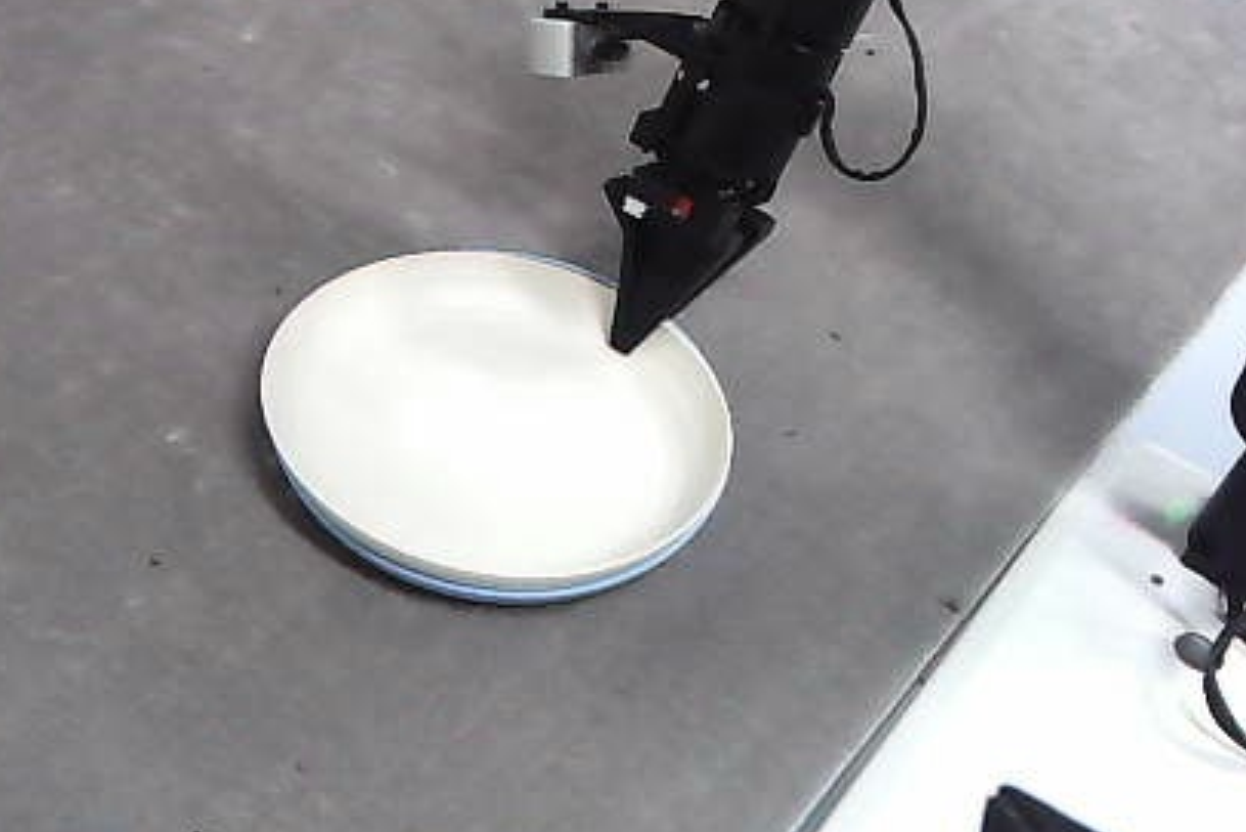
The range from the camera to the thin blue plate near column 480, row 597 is 557 millimetres.
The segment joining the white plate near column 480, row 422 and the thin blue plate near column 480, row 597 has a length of 92 millimetres.
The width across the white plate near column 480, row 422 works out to 202 millimetres.
